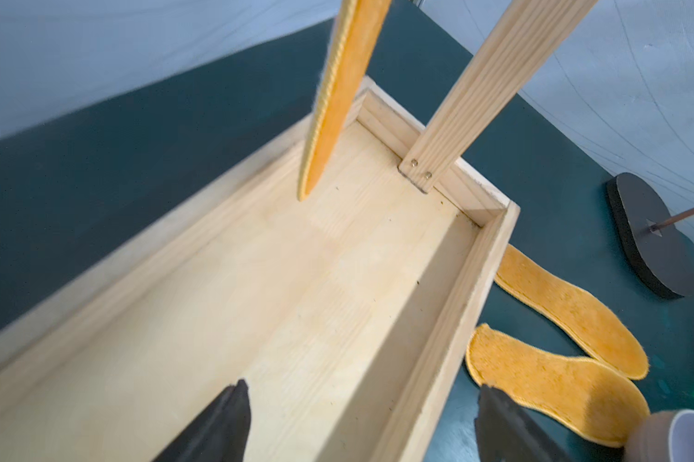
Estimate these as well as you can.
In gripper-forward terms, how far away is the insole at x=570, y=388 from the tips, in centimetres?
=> About 15.7 centimetres, forward only.
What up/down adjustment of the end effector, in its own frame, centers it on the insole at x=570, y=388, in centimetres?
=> It's 19.7 centimetres down.
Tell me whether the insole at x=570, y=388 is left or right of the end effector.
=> Right.
